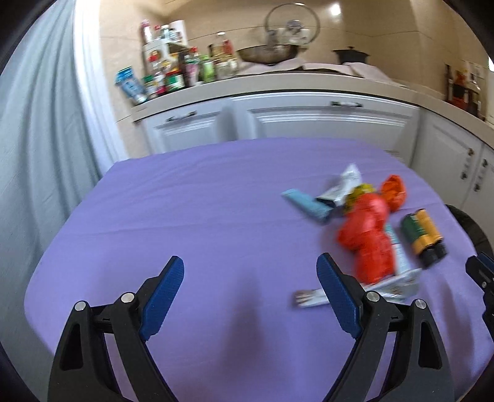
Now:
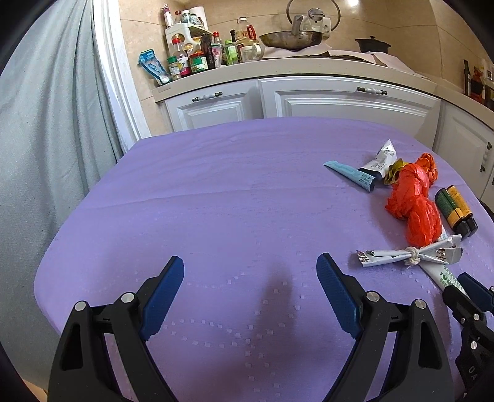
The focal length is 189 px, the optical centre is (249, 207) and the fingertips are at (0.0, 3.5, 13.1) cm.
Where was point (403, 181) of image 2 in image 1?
[356, 214]
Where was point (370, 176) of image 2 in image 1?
[324, 208]
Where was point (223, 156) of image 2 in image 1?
[187, 186]
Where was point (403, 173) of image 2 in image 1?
[357, 205]
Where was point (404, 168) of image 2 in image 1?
[359, 200]
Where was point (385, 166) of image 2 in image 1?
[344, 193]
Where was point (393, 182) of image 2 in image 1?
[351, 212]
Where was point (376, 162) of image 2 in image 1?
[336, 190]
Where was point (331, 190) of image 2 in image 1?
[285, 223]
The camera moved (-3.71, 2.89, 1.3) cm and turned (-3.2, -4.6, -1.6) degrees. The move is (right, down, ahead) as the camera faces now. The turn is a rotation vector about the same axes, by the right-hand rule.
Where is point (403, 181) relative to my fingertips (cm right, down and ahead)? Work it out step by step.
Same point in image 1: (356, 214)
Lens distortion: too large to triangulate
Estimated depth: about 14.2 cm
Right of the camera: about 15.3 cm
Down from the camera: about -2.6 cm
Offset = (right, down, depth) - fingertips = (15.3, -2.6, 14.2) - (0.0, 3.5, 13.1) = (15.3, -6.1, 1.1) cm
Is that point where the fingertips would close? no
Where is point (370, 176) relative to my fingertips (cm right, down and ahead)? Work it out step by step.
Same point in image 1: (324, 208)
Lens distortion: too large to triangulate
Estimated depth: about 18.6 cm
Right of the camera: about 14.1 cm
Down from the camera: about -3.6 cm
Offset = (right, down, depth) - fingertips = (14.1, -3.6, 18.6) - (0.0, 3.5, 13.1) = (14.1, -7.1, 5.5) cm
Is that point where the fingertips would close? no
